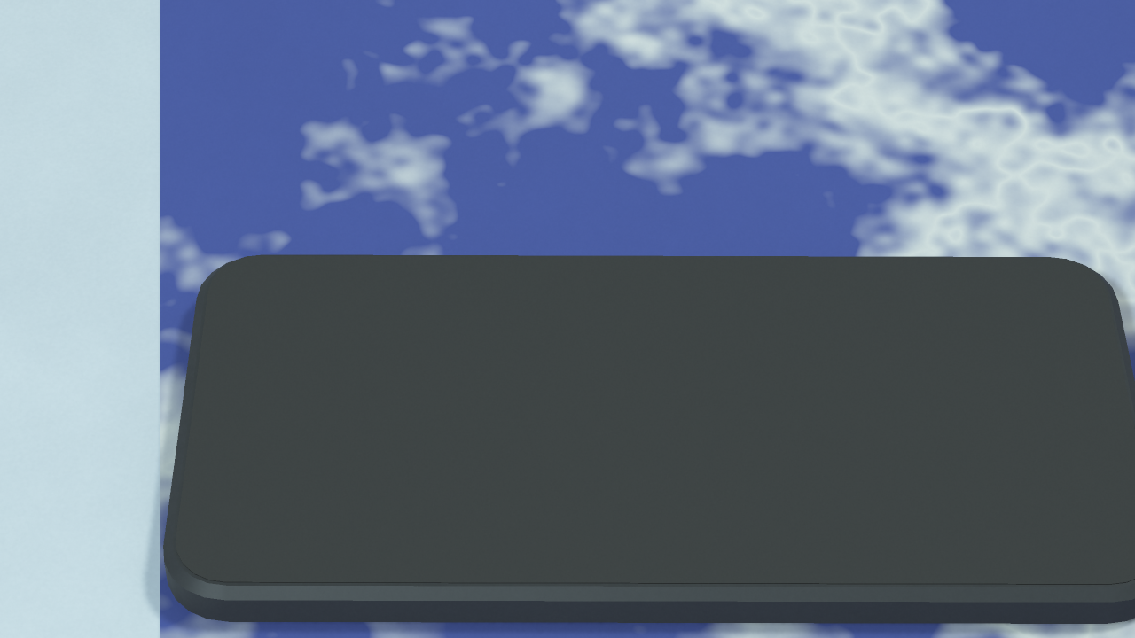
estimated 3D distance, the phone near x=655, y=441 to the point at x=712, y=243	2 inches.
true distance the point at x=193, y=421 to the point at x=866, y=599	4 inches.
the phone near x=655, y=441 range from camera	16 inches.
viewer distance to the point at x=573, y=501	16 inches.
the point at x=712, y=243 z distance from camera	17 inches.
